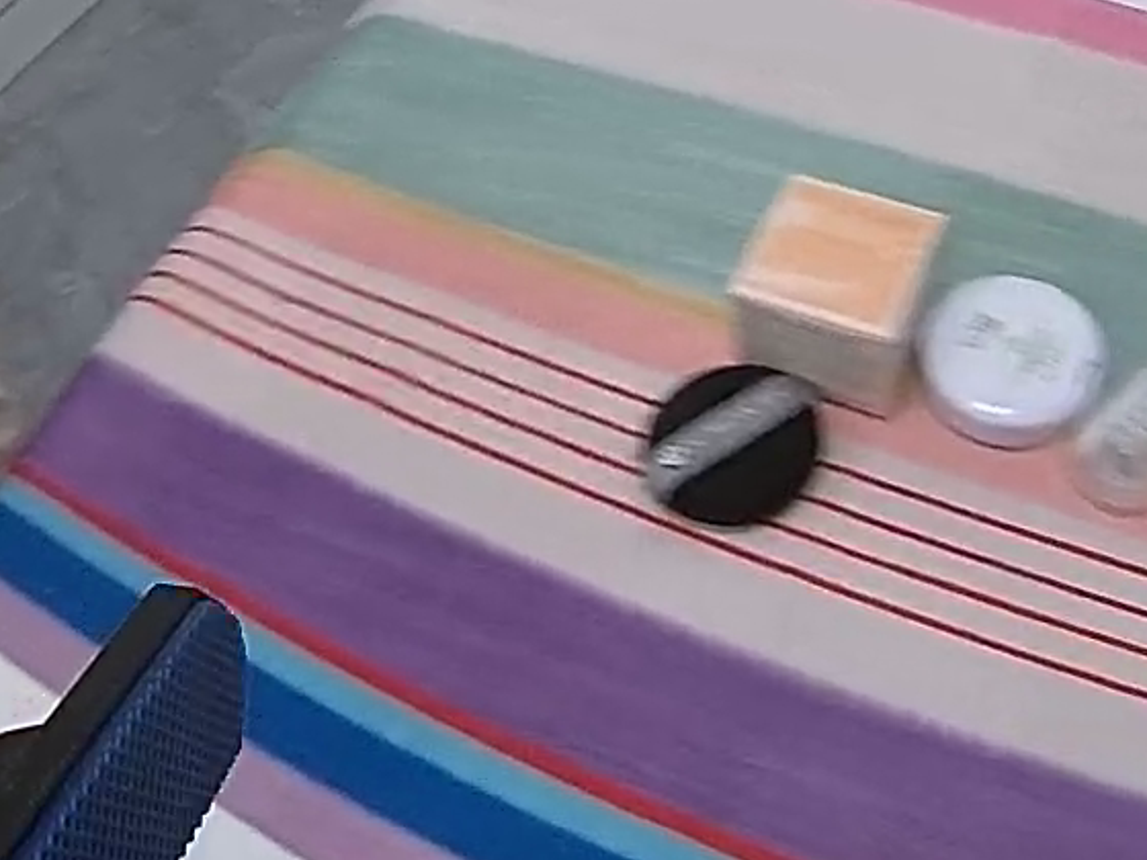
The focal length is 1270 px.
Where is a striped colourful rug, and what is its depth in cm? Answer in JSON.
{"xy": [875, 803], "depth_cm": 31.4}
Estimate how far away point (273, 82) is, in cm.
120.1
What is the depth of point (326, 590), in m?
0.363
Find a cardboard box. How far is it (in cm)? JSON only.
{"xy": [830, 285], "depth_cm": 36.7}
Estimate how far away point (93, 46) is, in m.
1.266
